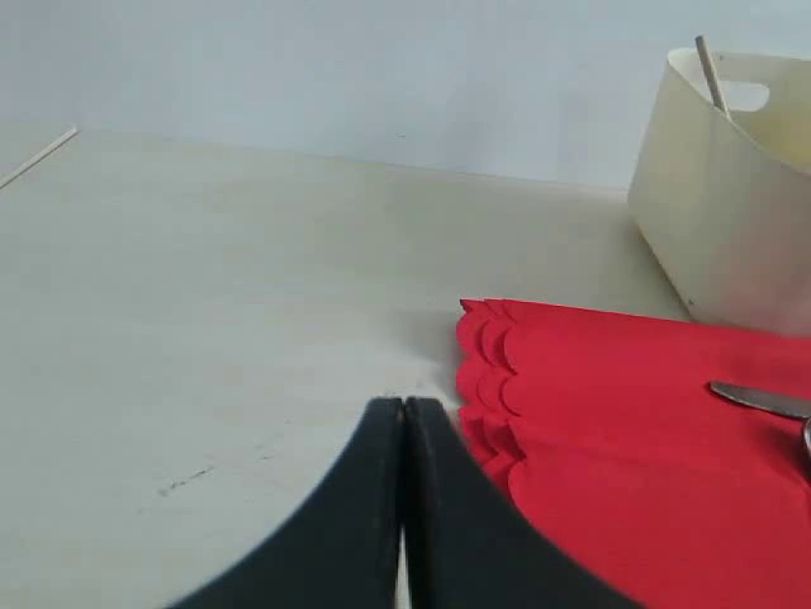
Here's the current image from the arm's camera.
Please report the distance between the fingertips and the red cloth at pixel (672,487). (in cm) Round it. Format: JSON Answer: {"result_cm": 26}
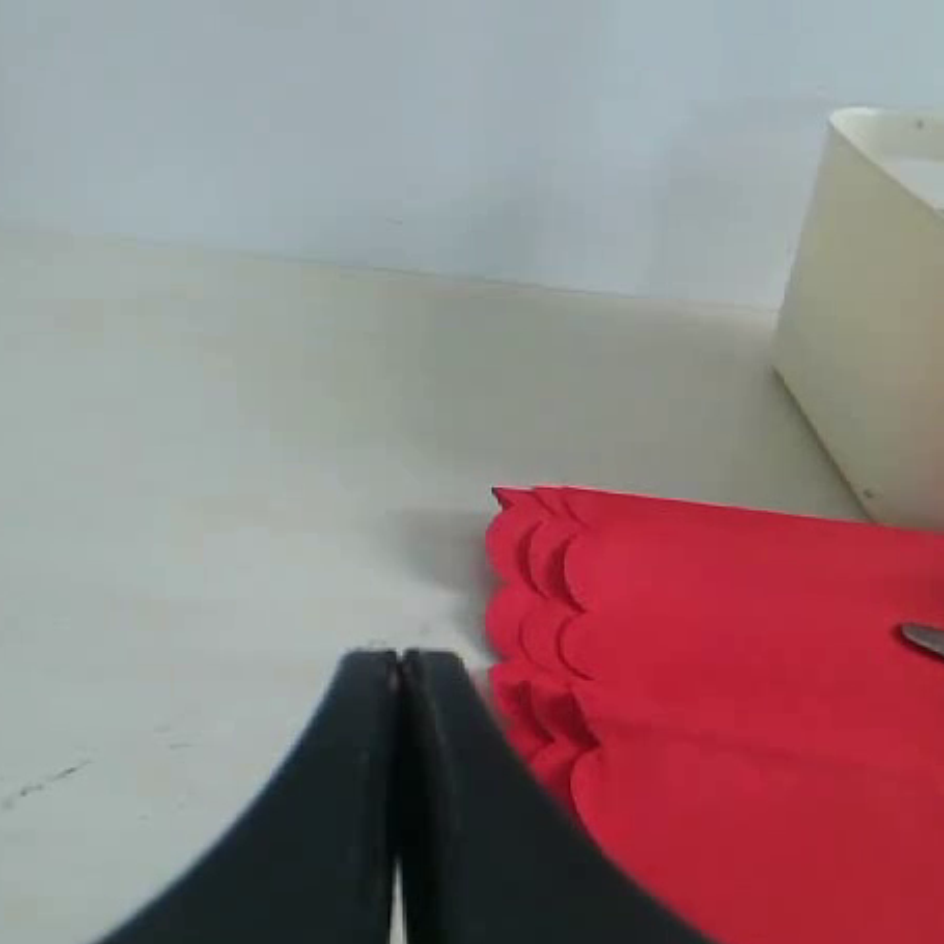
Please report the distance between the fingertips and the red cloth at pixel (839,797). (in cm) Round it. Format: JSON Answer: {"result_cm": 26}
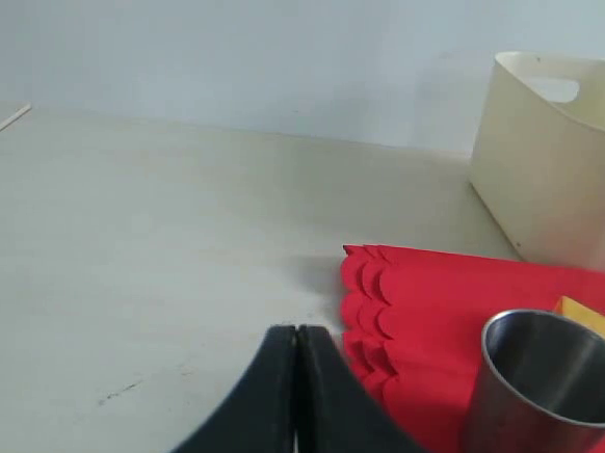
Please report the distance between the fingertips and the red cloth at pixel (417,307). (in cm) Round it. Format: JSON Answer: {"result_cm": 27}
